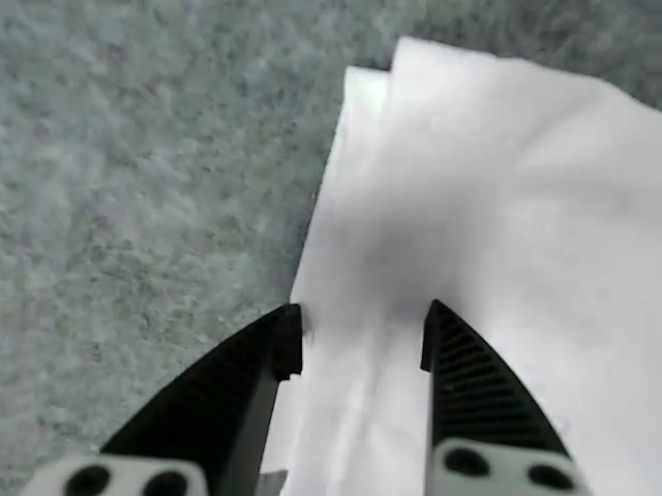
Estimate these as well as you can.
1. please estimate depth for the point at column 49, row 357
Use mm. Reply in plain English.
Relative to the camera, the point at column 49, row 357 sits at a depth of 131 mm.
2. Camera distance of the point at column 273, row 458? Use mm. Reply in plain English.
The depth of the point at column 273, row 458 is 152 mm.
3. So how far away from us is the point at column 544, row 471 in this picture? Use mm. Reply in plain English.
The point at column 544, row 471 lies at roughly 72 mm from the camera.
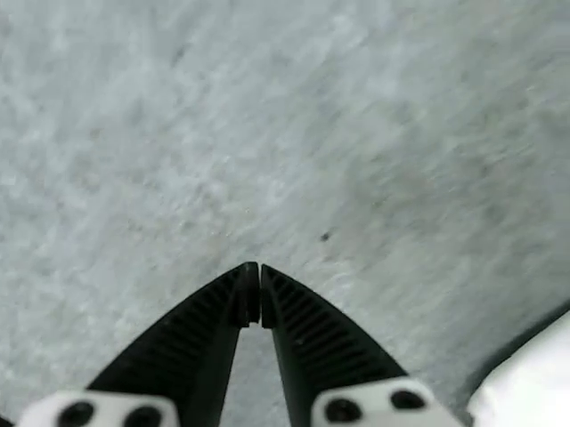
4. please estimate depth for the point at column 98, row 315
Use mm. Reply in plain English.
Relative to the camera, the point at column 98, row 315 sits at a depth of 201 mm.
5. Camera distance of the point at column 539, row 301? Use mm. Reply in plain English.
The depth of the point at column 539, row 301 is 198 mm.
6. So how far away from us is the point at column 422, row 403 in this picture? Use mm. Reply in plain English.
The point at column 422, row 403 lies at roughly 75 mm from the camera.
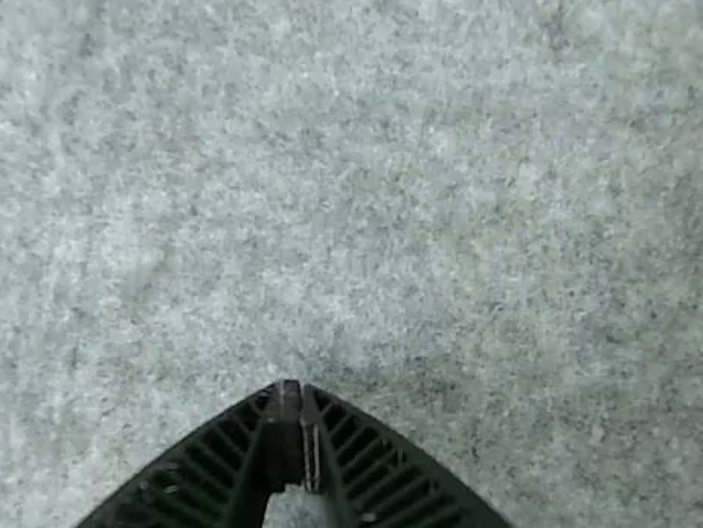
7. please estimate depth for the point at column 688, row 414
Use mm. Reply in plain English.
Relative to the camera, the point at column 688, row 414 sits at a depth of 125 mm.
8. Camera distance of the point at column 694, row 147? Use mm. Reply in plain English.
The depth of the point at column 694, row 147 is 128 mm.
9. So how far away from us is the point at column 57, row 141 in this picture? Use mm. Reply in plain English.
The point at column 57, row 141 lies at roughly 139 mm from the camera.
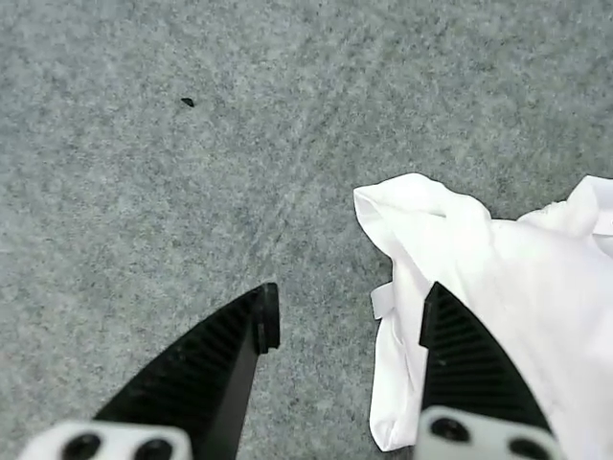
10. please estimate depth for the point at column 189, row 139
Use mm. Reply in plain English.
Relative to the camera, the point at column 189, row 139 sits at a depth of 217 mm.
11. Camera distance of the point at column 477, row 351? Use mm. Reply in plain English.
The depth of the point at column 477, row 351 is 98 mm.
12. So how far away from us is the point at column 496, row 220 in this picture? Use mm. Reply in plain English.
The point at column 496, row 220 lies at roughly 199 mm from the camera.
